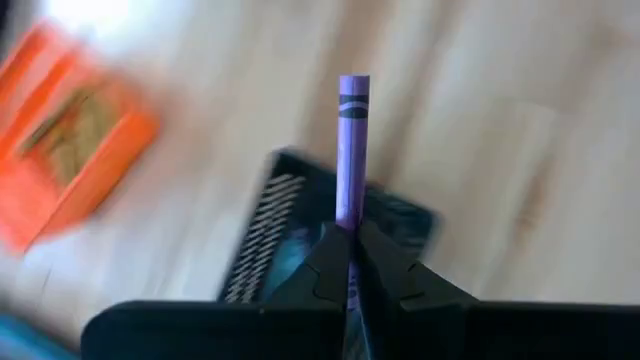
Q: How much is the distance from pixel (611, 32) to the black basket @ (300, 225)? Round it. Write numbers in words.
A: Twenty-five centimetres.
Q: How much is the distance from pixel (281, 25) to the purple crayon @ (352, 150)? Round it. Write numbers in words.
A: Twenty-one centimetres.
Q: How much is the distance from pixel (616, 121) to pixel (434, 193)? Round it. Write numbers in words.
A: Thirteen centimetres.
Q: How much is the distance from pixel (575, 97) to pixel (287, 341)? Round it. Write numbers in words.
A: Twenty-seven centimetres.
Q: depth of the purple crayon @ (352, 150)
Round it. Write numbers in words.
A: Ten centimetres.
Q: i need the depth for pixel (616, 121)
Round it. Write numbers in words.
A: Twenty-two centimetres.
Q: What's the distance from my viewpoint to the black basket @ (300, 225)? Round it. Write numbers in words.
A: Twenty-three centimetres.
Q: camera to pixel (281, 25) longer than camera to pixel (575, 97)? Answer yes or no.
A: Yes.
